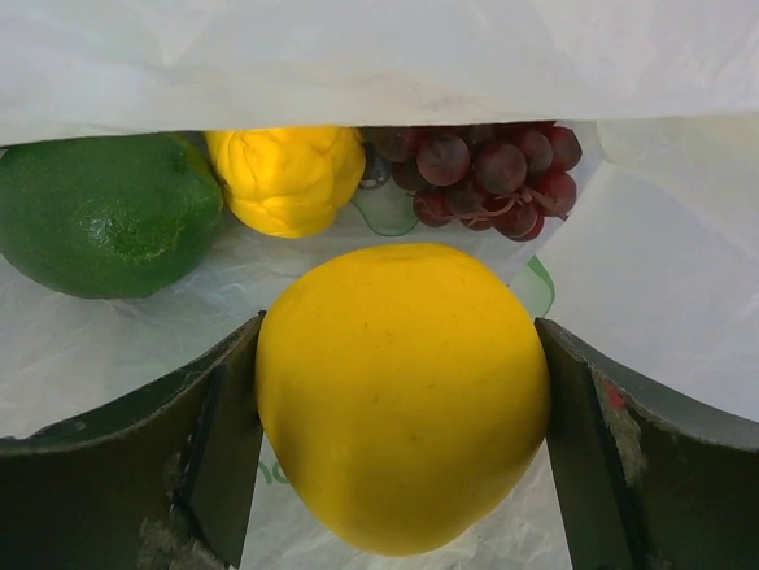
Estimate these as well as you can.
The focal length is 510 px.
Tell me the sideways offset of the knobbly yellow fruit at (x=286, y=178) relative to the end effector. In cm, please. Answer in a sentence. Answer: Measured sideways from the fingers, the position of the knobbly yellow fruit at (x=286, y=178) is 4.3cm left.
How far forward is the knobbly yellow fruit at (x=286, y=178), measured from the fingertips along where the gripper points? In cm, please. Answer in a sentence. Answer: Along the tool axis, the knobbly yellow fruit at (x=286, y=178) sits beyond the tool tip by 5.8cm.
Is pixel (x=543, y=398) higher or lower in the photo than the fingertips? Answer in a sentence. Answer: Pixel (x=543, y=398) is lower in the photo.
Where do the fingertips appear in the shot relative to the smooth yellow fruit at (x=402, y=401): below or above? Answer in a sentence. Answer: The fingertips appear above the smooth yellow fruit at (x=402, y=401) in the shot.
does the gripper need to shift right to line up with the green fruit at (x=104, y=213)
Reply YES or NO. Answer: NO
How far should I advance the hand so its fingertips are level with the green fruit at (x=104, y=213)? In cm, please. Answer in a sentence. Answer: Along where the gripper points, the separation between its tips and the green fruit at (x=104, y=213) is 3.6cm.
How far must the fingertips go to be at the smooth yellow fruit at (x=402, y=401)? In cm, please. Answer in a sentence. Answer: Measured at the fingertips, my distance to the smooth yellow fruit at (x=402, y=401) is 4.1cm.
